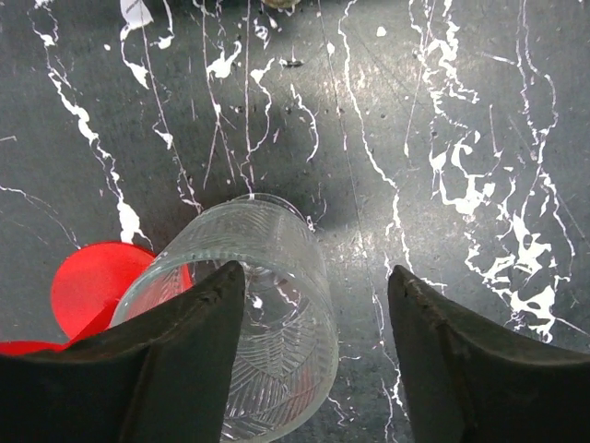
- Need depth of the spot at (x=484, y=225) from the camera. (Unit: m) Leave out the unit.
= 0.224
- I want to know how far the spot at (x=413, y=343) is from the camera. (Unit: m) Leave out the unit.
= 0.106
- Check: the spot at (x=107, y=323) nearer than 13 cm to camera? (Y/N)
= N.
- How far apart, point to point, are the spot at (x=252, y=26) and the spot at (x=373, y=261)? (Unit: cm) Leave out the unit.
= 14.1
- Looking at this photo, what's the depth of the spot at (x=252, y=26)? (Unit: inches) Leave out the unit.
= 7.9
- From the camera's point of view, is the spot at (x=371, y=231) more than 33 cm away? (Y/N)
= N.
